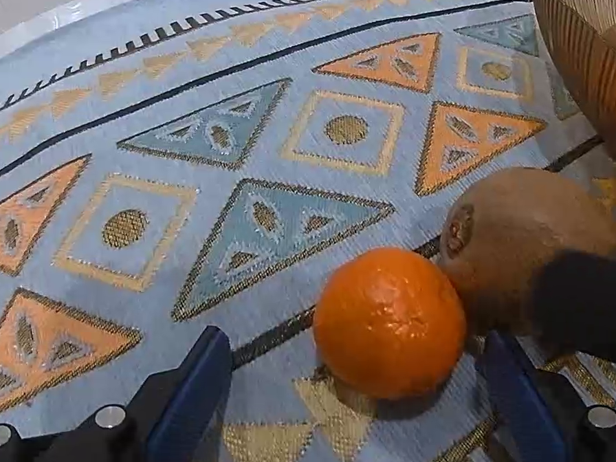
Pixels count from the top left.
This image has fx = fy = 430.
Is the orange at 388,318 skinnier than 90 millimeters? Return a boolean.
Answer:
True
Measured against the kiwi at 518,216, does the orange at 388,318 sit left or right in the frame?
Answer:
Left
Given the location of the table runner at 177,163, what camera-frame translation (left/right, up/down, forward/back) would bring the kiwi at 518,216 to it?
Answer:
Left: 113 millimeters, up: 22 millimeters and forward: 56 millimeters
